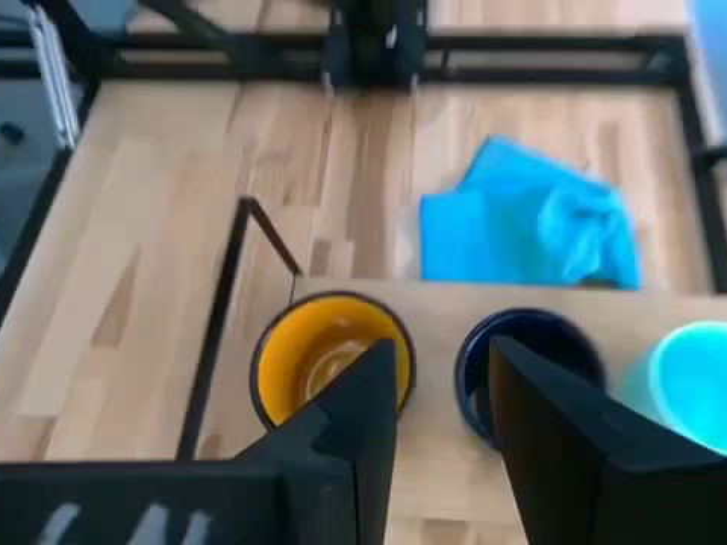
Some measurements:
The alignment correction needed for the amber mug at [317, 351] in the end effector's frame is 0.077 m to the left and 0.134 m down.
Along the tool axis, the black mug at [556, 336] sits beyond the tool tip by 0.213 m.
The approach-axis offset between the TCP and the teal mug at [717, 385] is 0.204 m.
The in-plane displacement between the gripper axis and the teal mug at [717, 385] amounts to 0.215 m to the right and 0.142 m down.
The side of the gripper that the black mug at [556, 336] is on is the right.
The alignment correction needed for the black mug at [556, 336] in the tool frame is 0.098 m to the right and 0.108 m down.
